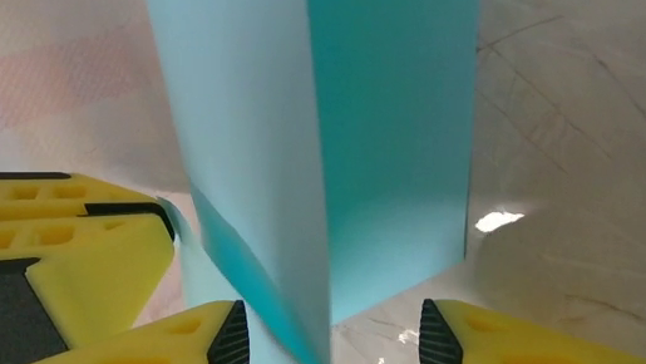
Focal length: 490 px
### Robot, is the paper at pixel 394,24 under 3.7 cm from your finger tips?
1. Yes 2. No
2

